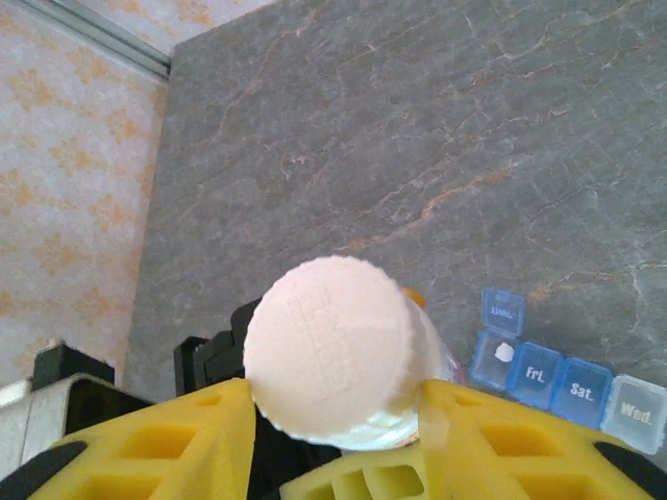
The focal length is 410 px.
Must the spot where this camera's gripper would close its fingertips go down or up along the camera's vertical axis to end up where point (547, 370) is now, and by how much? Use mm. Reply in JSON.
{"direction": "down", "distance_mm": 48}

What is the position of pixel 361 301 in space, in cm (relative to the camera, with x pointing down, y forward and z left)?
(1.2, 8.9, -0.5)

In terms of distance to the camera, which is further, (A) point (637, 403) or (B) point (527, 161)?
(B) point (527, 161)

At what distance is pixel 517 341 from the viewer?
0.294 meters

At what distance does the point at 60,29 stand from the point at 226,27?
0.232m

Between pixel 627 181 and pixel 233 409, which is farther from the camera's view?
pixel 627 181

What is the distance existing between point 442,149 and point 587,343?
0.191m

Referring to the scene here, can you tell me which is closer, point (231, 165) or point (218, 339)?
point (218, 339)

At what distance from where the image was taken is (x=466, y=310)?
0.329 m

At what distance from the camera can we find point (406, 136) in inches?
15.09

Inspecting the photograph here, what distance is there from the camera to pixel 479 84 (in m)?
0.351

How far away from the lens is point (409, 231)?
1.208ft

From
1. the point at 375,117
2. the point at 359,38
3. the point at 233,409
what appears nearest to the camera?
the point at 233,409

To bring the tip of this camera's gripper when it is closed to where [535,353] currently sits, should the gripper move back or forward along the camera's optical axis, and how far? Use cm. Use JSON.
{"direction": "forward", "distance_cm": 18.4}

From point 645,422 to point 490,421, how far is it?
0.242 metres

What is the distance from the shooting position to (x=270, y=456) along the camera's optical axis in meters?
0.147

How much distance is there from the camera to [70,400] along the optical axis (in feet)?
0.310

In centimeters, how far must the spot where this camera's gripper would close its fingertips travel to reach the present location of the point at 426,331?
2.5

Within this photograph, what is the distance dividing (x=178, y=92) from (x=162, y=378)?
418 millimetres

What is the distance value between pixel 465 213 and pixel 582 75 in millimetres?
133

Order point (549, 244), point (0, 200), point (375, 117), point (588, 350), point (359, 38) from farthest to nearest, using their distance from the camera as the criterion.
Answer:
point (0, 200), point (359, 38), point (375, 117), point (549, 244), point (588, 350)

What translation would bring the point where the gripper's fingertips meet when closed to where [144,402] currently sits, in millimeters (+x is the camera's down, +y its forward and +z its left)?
(11, 25, 57)

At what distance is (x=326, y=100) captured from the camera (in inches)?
17.59

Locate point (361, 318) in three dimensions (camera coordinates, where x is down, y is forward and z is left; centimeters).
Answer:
(1.5, 8.7, -0.5)

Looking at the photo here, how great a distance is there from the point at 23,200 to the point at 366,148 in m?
0.464

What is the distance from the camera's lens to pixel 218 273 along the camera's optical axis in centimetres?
50.5

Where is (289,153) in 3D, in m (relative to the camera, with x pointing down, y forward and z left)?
(-0.106, 0.466, 0.055)
